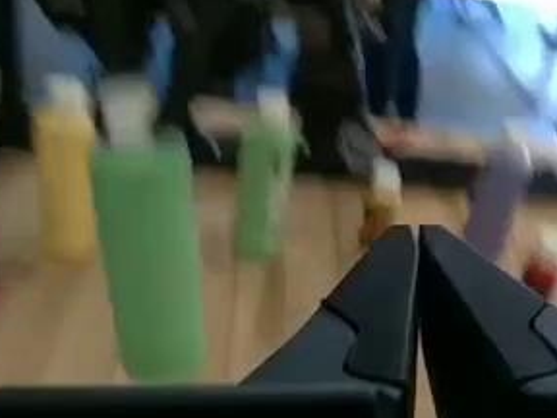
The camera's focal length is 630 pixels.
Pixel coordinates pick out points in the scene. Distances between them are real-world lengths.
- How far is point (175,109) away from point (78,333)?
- approx. 28.7 cm
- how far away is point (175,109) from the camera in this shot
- approx. 31.7 cm
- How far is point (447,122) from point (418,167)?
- approx. 221.2 cm
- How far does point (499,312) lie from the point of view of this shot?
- approx. 7.1 cm
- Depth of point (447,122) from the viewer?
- approx. 290.6 cm
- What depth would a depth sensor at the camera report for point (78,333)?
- approx. 54.0 cm
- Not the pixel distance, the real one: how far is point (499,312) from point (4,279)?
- approx. 57.4 cm
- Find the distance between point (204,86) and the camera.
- approx. 32.2 cm
